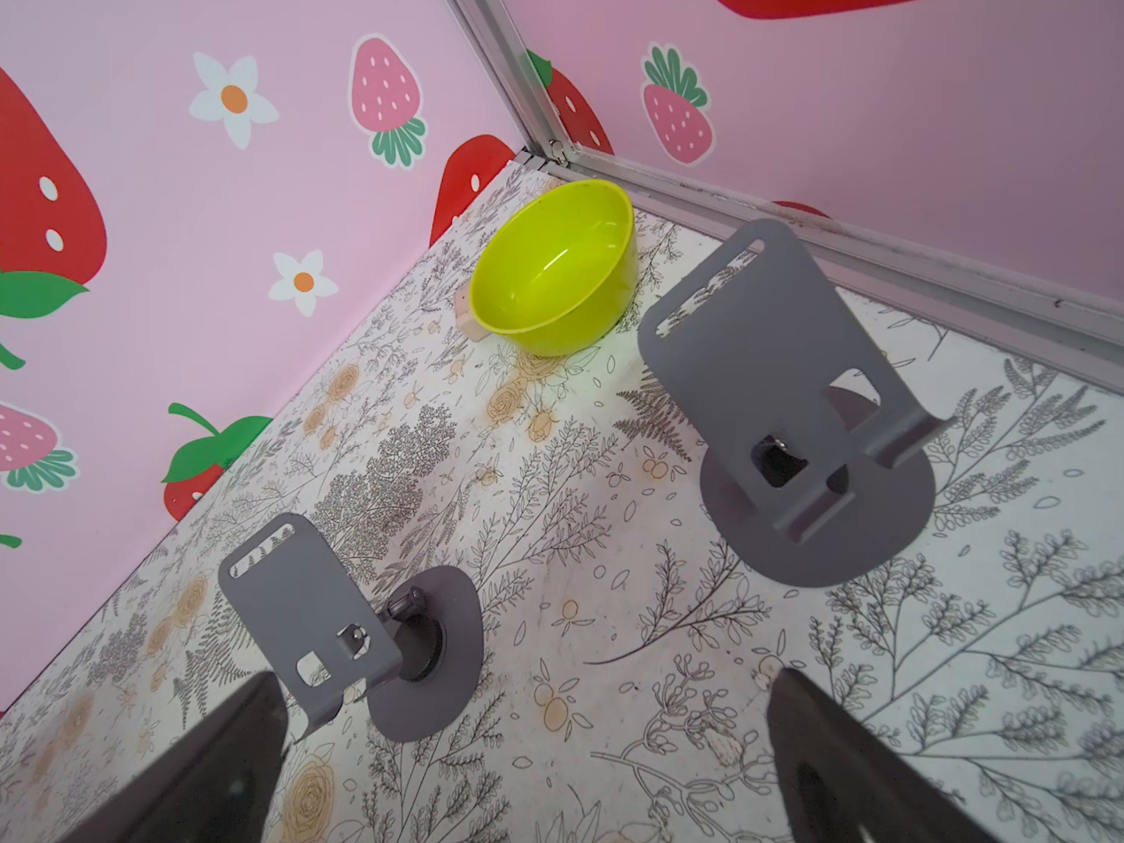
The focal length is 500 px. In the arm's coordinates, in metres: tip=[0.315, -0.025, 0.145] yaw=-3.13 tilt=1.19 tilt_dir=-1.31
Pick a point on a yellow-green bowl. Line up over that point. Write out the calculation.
Yellow-green bowl: pixel (554, 265)
Spot straight below the gripper: (711, 757)
Error right in the image ≈ -0.038 m
Error up in the image ≈ 0.274 m
Image right, in the arm's axes = (cos(yaw), sin(yaw)) = (cos(-3.13), sin(-3.13)) = (-1.000, -0.012)
Image up, in the arm's axes = (-sin(yaw), cos(yaw)) = (0.012, -1.000)
Move = error right · image right + error up · image up = -0.038 · (-1.000, -0.012) + 0.274 · (0.012, -1.000) = (0.041, -0.274) m
New position = tip + move = (0.315, -0.025) + (0.041, -0.274) = (0.356, -0.299) m
Length of the move = √(0.041² + (-0.274)²) = 0.277 m
Lined up already (within 0.02 m)? 0.277 ≥ 0.02, so no
